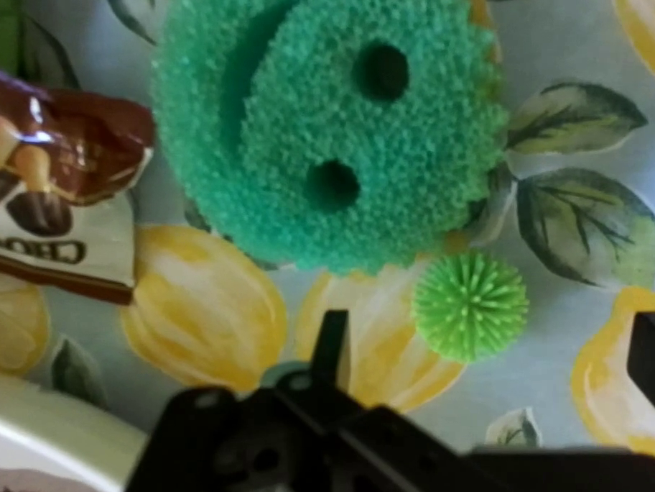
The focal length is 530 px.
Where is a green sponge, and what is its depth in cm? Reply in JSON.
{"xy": [364, 129], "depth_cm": 14.2}
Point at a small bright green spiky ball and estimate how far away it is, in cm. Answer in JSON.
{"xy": [470, 307], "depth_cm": 17.0}
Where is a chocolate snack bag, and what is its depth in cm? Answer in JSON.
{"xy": [32, 180], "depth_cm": 17.6}
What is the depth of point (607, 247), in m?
0.18
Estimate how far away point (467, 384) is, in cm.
21.0
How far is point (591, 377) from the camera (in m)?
0.20
